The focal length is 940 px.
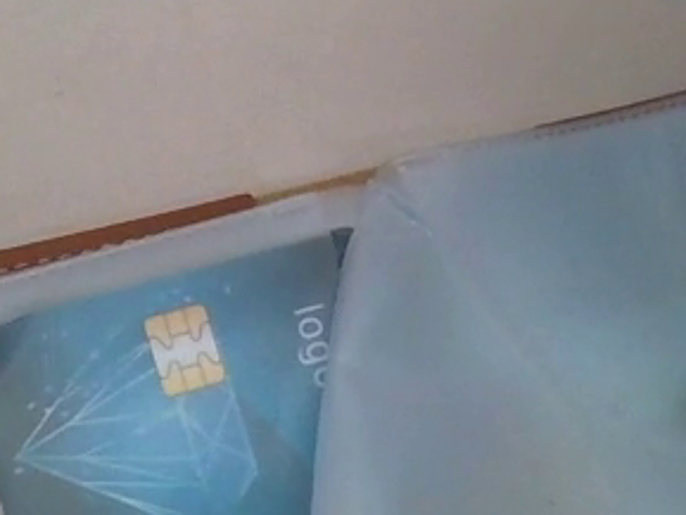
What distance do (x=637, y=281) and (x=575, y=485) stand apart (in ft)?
0.113

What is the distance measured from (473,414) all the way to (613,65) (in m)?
0.062

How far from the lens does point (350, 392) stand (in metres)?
0.131

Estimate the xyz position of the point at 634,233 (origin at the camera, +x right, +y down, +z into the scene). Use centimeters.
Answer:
(4.5, -0.4, 14.5)

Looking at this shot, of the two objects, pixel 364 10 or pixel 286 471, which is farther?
pixel 364 10

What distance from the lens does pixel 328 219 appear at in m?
0.143

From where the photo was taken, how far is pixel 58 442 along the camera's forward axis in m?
0.132

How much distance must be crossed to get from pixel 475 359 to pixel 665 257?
0.119ft

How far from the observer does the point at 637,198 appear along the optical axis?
0.147 meters

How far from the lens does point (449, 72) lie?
0.150m

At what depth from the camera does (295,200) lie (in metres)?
0.143

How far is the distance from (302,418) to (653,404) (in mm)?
51

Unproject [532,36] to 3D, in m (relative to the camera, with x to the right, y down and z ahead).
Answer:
(0.030, -0.035, 0.153)

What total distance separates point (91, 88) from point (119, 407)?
0.160ft

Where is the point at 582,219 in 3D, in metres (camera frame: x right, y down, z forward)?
(0.037, -0.006, 0.145)

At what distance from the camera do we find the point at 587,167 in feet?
0.484

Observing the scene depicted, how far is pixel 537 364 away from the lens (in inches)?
5.24

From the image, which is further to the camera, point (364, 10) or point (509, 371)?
point (364, 10)

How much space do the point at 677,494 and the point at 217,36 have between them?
97 millimetres

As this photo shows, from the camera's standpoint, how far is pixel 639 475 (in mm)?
129
